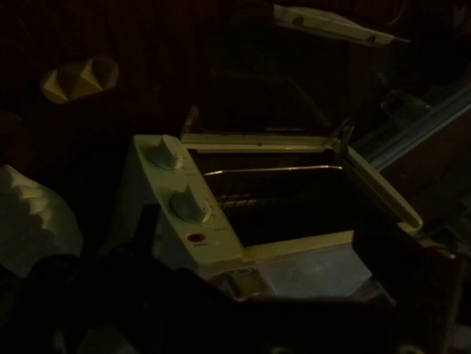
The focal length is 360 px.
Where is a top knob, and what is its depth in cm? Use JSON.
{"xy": [170, 156], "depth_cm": 38.6}
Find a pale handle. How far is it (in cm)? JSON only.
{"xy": [333, 24], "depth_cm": 38.4}
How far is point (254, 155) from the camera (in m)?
0.51
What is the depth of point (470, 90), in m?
0.60
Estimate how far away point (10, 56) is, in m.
0.32
